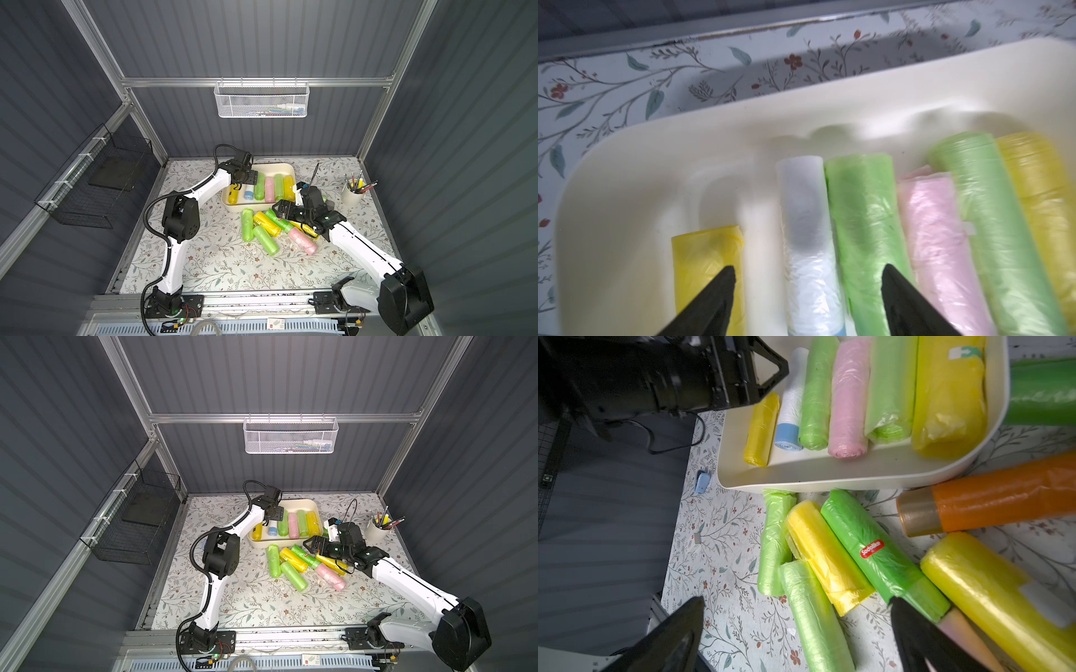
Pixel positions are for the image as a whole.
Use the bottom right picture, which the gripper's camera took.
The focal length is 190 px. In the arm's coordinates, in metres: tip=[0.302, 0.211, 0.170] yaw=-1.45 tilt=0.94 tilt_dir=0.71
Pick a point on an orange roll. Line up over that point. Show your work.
Orange roll: pixel (1004, 493)
Going straight down, the gripper lands at: (873, 583)
Offset right in the image ≈ 0.103 m
Offset up in the image ≈ 0.067 m
Image right, in the arm's axes = (cos(yaw), sin(yaw)) = (cos(-1.45), sin(-1.45)) = (0.121, -0.993)
Image up, in the arm's axes = (-sin(yaw), cos(yaw)) = (0.993, 0.121)
Move = offset right * image right + offset up * image up = 0.103 * (0.121, -0.993) + 0.067 * (0.993, 0.121) = (0.079, -0.094) m
New position = tip + move = (0.302, 0.211) + (0.079, -0.094) = (0.381, 0.117) m
Distance to move = sqrt(0.079^2 + (-0.094)^2) = 0.123 m
Lined up already (within 0.02 m)? 0.123 >= 0.02, so no
